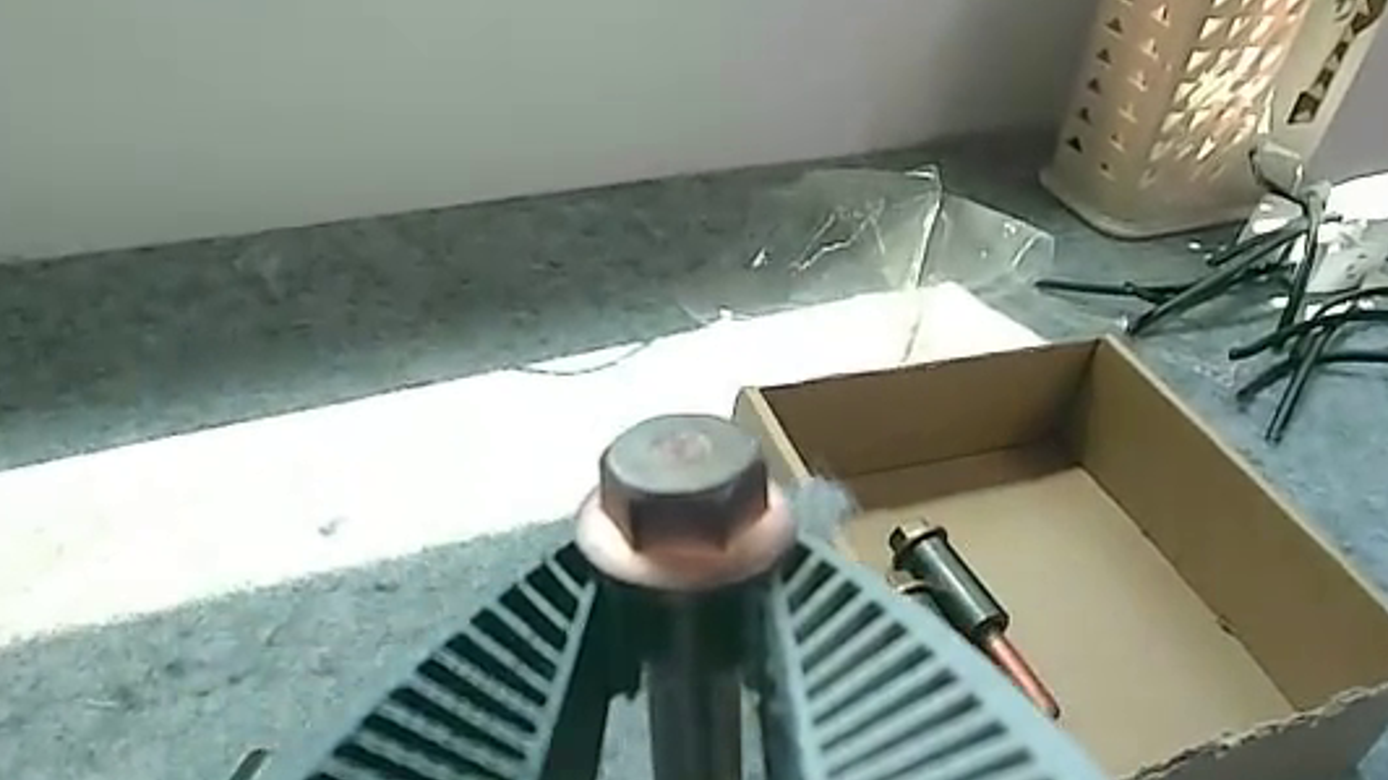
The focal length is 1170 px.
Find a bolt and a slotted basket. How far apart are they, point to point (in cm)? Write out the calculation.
Bolt: at (684, 507), depth: about 10.8 cm
Slotted basket: at (1240, 11), depth: about 54.1 cm
Difference in the image plane: about 29.5 cm
Depth difference = 54.1 - 10.8 = 43.3 cm
Total distance = sqrt(difference in the image plane^2 + depth difference^2) = sqrt(29.5^2 + 43.3^2) = 52.4 cm
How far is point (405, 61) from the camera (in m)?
0.482
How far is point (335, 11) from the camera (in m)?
0.457
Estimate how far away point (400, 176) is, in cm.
50.9
